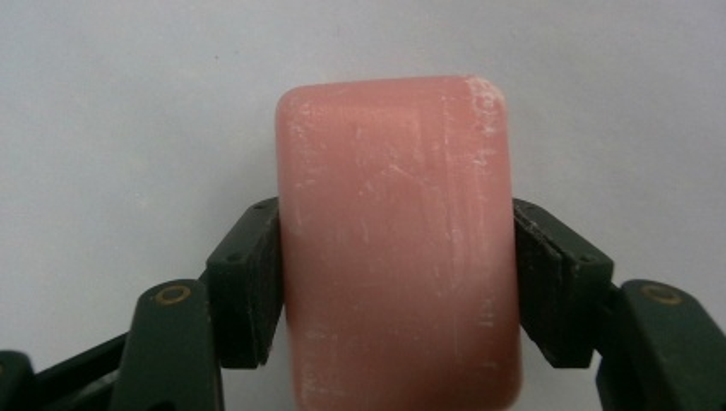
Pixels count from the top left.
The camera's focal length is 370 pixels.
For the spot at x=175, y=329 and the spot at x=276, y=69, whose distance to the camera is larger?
the spot at x=276, y=69
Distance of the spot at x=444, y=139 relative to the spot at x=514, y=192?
5 cm
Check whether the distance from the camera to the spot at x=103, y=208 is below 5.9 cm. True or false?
false
